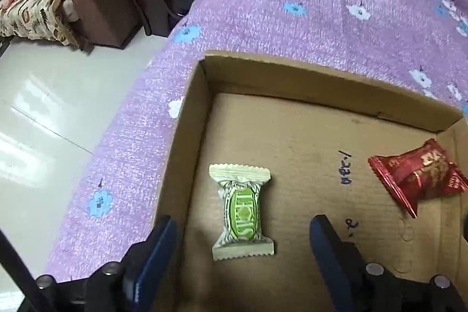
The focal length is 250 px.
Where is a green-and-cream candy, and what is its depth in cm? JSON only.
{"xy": [243, 212], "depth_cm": 12.8}
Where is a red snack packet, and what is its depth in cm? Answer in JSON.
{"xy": [419, 176], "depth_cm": 12.5}
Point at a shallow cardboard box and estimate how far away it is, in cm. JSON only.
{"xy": [326, 81], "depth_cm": 14.3}
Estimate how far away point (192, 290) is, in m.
0.135
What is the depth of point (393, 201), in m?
0.148
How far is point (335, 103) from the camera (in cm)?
16.3
